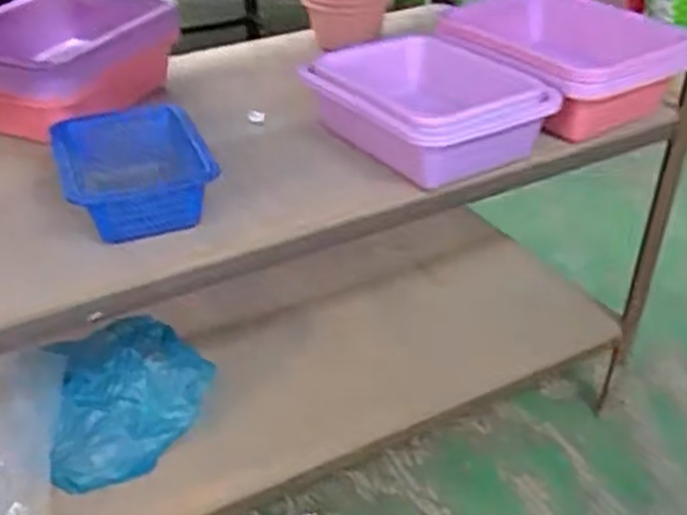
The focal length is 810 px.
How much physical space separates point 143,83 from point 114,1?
127 mm

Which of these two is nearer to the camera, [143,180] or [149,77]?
[143,180]

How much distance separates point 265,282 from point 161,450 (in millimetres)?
389

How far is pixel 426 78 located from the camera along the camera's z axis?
1.061 meters

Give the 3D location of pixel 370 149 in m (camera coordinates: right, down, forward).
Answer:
(0.032, -0.131, 0.980)

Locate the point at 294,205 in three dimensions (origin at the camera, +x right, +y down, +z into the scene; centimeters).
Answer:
(-5.8, -6.1, 95.3)

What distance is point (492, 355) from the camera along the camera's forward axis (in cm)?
124.6

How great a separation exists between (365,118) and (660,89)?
40.7cm

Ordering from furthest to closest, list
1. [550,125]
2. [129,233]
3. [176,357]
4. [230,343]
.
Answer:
[230,343] > [176,357] > [550,125] > [129,233]

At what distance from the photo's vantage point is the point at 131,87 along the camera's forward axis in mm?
1222

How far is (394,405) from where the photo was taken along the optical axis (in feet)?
3.858

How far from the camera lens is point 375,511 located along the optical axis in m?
1.305

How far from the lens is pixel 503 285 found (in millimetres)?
1405

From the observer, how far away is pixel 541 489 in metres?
1.339

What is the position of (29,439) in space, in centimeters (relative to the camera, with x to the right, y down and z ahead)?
(-42.4, 24.6, 109.2)

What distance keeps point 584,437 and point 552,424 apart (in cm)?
5.8

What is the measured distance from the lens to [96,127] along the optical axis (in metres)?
0.938

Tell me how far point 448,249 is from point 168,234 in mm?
815

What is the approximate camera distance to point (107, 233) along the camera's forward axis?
85.2 cm

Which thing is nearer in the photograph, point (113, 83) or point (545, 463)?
point (113, 83)

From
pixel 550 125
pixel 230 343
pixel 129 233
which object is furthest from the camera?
pixel 230 343

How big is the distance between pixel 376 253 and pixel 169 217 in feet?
2.734

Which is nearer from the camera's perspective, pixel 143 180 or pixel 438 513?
pixel 143 180
